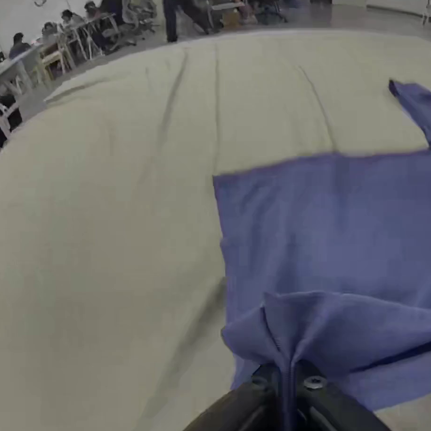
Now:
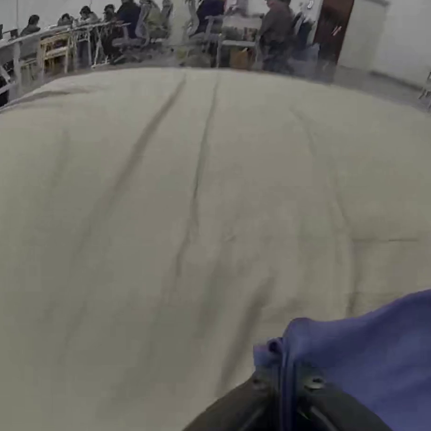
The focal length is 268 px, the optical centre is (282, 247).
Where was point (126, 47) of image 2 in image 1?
[118, 35]
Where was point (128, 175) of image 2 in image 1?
[167, 126]
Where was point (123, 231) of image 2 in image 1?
[174, 156]
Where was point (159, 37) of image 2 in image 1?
[147, 18]
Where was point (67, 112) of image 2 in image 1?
[97, 100]
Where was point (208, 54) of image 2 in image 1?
[200, 23]
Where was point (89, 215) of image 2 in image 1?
[147, 154]
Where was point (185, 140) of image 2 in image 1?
[203, 95]
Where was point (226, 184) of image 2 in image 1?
[239, 116]
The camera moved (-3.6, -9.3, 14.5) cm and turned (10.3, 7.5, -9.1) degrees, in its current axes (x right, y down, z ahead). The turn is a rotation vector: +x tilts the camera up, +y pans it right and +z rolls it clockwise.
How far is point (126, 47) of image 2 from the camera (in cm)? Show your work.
Match in image 1: (118, 35)
Lens distortion: too large to triangulate
Depth ~ 299.5 cm
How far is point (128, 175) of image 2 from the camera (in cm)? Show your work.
Match in image 1: (167, 126)
Lens distortion: too large to triangulate
Depth ~ 34.2 cm
